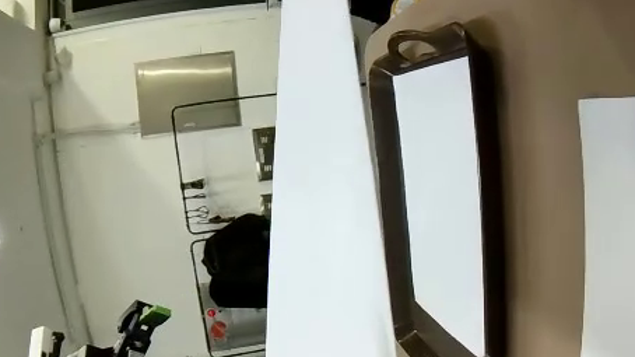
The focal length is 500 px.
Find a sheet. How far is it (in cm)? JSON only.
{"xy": [435, 108], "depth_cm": 50.8}
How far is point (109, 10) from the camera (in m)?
3.721
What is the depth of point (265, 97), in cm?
403.5
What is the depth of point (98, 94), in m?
3.784
